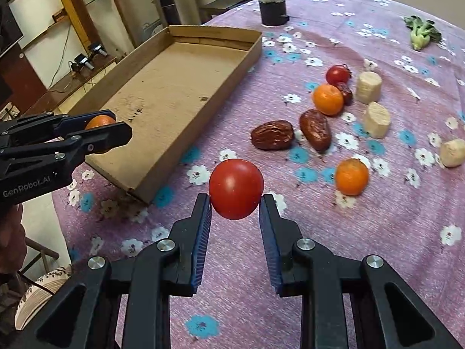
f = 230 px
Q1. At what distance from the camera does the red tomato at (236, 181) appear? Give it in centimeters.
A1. 11.3cm

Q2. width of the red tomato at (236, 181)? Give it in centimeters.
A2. 2.8cm

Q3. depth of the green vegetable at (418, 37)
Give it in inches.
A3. 12.5in

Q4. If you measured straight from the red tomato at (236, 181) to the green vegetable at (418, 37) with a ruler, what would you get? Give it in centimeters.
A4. 46.8cm

